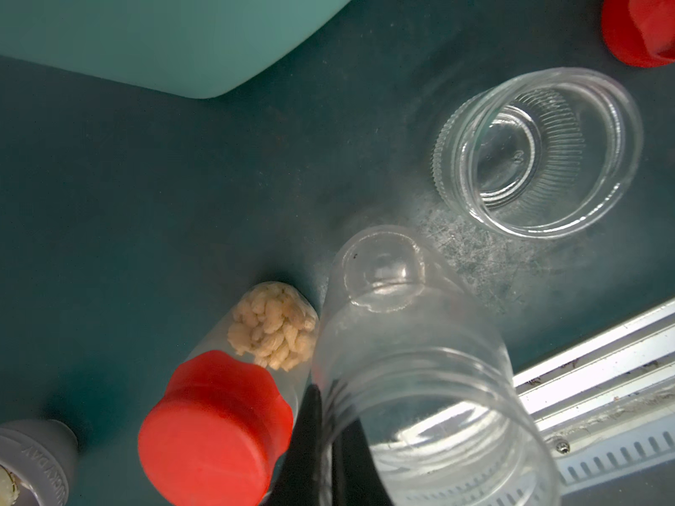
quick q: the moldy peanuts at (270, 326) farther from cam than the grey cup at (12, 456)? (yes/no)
No
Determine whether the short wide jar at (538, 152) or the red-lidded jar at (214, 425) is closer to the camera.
Looks like the red-lidded jar.
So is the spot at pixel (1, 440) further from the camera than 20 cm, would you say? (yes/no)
Yes
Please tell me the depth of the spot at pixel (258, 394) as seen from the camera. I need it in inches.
Depth: 5.3 in.
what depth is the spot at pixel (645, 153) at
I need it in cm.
Close to 19.5 cm.
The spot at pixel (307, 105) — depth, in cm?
Depth: 20.2 cm.
